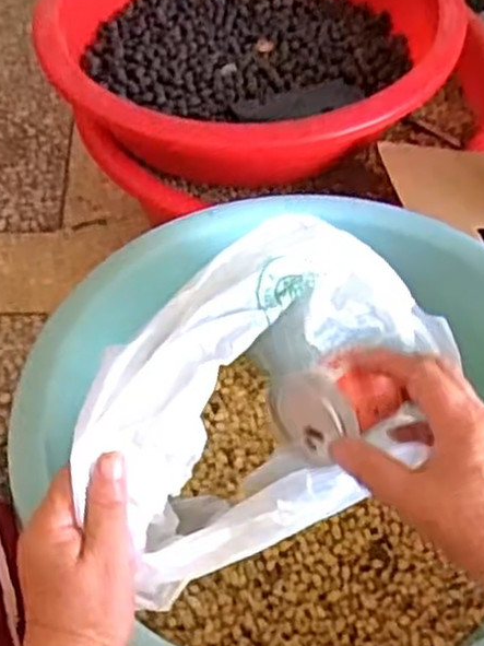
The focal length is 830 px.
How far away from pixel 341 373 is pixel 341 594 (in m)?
0.212

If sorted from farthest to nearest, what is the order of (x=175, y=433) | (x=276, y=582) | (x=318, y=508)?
(x=276, y=582), (x=318, y=508), (x=175, y=433)

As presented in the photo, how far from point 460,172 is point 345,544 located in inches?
20.69

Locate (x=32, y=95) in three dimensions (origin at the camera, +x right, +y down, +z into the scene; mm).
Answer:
(-363, -393, 1420)

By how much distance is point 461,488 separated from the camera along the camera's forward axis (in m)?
0.396

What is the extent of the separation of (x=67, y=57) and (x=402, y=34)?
464 millimetres

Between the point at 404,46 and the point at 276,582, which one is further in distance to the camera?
the point at 404,46

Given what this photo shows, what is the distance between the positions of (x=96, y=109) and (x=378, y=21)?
0.440 meters

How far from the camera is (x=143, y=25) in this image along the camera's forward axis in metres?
1.135

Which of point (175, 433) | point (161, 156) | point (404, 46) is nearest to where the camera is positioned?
point (175, 433)

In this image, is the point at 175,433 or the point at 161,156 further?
the point at 161,156

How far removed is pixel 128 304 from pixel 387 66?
1.988ft

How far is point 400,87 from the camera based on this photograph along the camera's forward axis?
0.944 meters

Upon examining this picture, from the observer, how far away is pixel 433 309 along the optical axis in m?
0.634

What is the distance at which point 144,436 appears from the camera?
1.421 ft

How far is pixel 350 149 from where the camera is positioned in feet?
3.189

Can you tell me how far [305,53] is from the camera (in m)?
1.068

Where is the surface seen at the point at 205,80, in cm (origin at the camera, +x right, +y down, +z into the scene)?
(-4.5, -30.4, 103.7)

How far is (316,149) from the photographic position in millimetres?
969

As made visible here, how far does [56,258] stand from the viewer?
1.205 m

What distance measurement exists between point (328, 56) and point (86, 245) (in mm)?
439

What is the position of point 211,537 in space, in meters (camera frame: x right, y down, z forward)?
(-0.017, 0.120, 0.462)

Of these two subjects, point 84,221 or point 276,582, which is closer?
point 276,582
